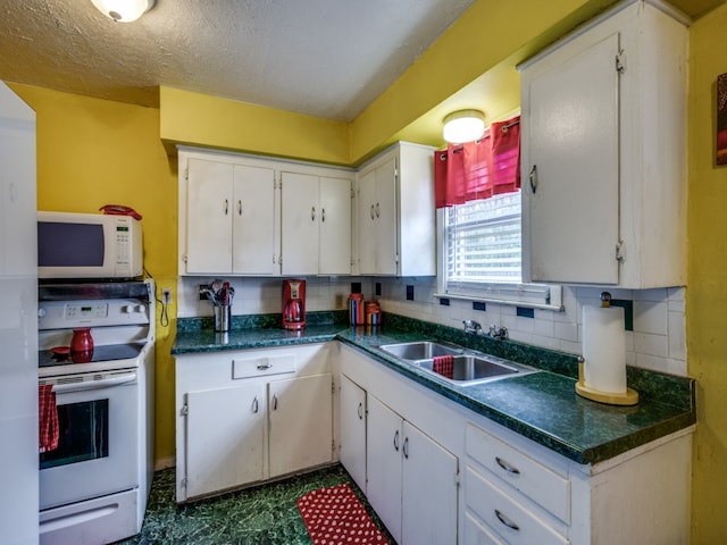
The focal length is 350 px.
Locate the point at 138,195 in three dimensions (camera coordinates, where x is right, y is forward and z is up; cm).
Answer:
(-151, 235, 51)

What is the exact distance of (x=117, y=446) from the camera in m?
1.71

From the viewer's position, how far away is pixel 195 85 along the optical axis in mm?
2092

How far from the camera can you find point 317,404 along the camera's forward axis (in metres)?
2.28

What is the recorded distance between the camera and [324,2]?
145cm

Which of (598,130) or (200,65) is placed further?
(200,65)

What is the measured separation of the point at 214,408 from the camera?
2.03 meters

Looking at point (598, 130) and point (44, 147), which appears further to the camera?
point (44, 147)

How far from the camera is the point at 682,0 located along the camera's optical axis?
3.43ft

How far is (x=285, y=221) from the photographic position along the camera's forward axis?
2.50 metres

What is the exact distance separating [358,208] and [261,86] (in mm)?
1025

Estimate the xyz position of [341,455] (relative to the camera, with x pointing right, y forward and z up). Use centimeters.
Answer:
(-15, 232, -122)

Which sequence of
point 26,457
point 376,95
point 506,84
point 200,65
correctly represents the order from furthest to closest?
1. point 376,95
2. point 200,65
3. point 506,84
4. point 26,457

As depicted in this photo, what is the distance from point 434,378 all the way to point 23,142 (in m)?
1.54

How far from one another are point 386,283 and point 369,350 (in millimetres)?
1014

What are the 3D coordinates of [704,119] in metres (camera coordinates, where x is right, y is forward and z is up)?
(1.07, 1.10, 0.48)

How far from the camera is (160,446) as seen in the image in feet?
7.80

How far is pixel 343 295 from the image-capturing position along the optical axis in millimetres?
2924

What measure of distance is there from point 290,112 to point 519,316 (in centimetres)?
198

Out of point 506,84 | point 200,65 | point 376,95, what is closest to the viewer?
point 506,84

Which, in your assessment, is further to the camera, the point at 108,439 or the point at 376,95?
the point at 376,95

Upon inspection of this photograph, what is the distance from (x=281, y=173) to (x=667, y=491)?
248cm

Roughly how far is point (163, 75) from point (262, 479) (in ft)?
8.00
